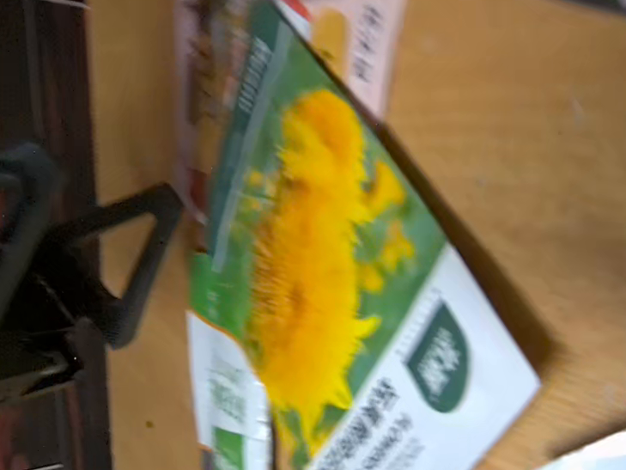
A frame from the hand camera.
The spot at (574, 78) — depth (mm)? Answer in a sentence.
The camera is separated from the spot at (574, 78) by 122 millimetres.

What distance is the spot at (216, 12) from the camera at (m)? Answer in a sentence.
The camera sees the spot at (216, 12) at a depth of 0.288 metres.

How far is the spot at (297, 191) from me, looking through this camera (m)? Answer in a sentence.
In camera coordinates, the spot at (297, 191) has a depth of 0.217 metres.

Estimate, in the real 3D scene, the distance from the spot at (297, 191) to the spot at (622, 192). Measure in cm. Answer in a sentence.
Measured point to point, the spot at (297, 191) and the spot at (622, 192) are 12.5 centimetres apart.

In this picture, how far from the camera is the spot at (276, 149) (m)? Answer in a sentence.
The estimated depth of the spot at (276, 149) from the camera is 0.231 metres.

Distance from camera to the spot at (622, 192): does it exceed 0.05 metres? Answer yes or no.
Yes

